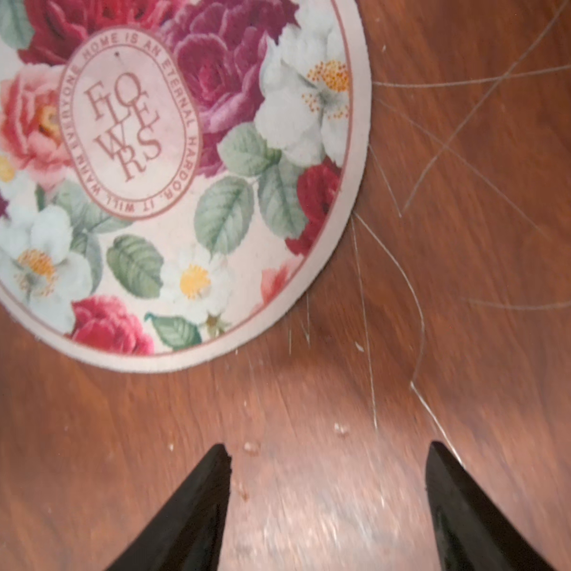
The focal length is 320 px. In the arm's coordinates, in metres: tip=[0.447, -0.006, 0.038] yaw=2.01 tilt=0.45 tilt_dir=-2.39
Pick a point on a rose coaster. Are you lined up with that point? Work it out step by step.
Rose coaster: at (152, 133)
Going straight down, the gripper lands at: (343, 425)
Offset right in the image ≈ -0.074 m
Offset up in the image ≈ 0.102 m
Image right, in the arm's axes = (cos(yaw), sin(yaw)) = (cos(2.01), sin(2.01)) = (-0.425, 0.905)
Image up, in the arm's axes = (-sin(yaw), cos(yaw)) = (-0.905, -0.425)
Move = offset right · image right + offset up · image up = -0.074 · (-0.425, 0.905) + 0.102 · (-0.905, -0.425) = (-0.061, -0.110) m
Target = tip + move = (0.447, -0.006) + (-0.061, -0.110) = (0.386, -0.116) m
Length of the move = √((-0.061)² + (-0.110)²) = 0.126 m
Lined up (within 0.02 m)? 0.126 ≥ 0.02, so no
